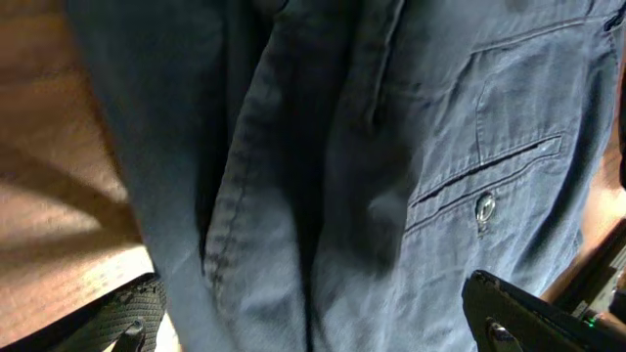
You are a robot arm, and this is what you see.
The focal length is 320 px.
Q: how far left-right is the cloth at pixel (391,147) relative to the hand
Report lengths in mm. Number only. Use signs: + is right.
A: +28
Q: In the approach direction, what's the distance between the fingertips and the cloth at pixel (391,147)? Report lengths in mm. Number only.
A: 36
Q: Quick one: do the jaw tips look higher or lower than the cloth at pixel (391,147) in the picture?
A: lower
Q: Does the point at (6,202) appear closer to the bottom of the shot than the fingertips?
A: no
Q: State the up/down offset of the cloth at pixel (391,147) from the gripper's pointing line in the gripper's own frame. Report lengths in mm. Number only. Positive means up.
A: +32
